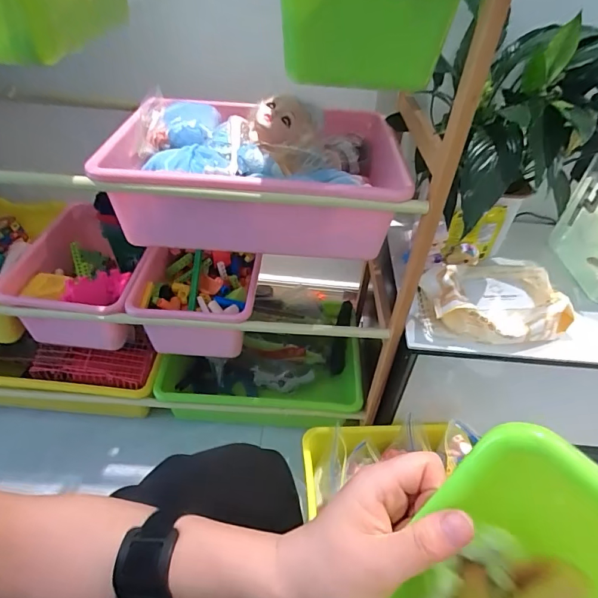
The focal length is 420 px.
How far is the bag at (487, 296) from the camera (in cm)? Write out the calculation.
Edges: (419, 295), (566, 295)
Real size ~ 22.3 cm
Size in the image = 566 - 419 = 147 px
Depth = focal length * real size / size in the image = 420 * 22.3 / 147 = 63.7 cm
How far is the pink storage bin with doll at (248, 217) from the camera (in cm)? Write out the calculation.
Edges: (86, 175), (411, 177)
Real size ~ 46.6 cm
Size in the image = sqrt((411 - 86)**2 + (177 - 175)**2) = 325 px
Depth = focal length * real size / size in the image = 420 * 46.6 / 325 = 60.2 cm
